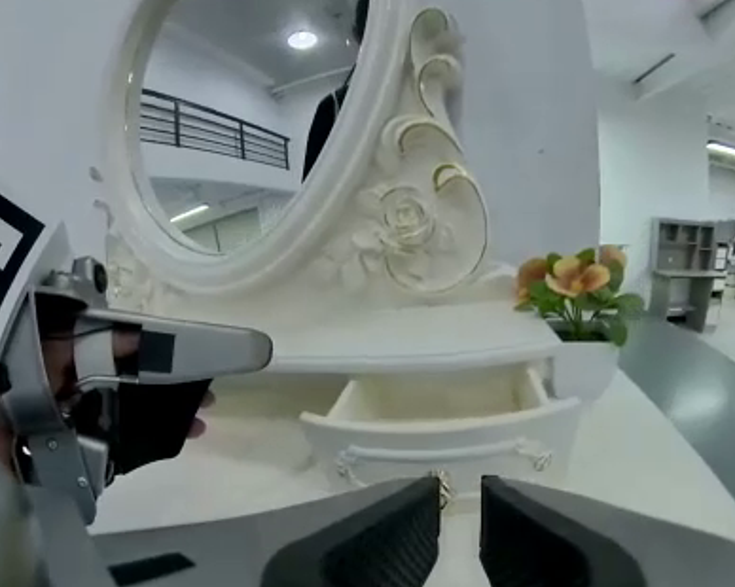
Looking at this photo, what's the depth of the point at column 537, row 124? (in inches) 10.6 in, roughly.
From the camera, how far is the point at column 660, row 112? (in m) 1.837 m, roughly.
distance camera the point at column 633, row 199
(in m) 2.156 m or so.
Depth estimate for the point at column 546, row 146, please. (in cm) 27.0 cm, roughly.
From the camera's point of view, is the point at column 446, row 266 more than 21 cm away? Yes
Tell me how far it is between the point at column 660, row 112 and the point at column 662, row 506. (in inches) roughly 156.9 in
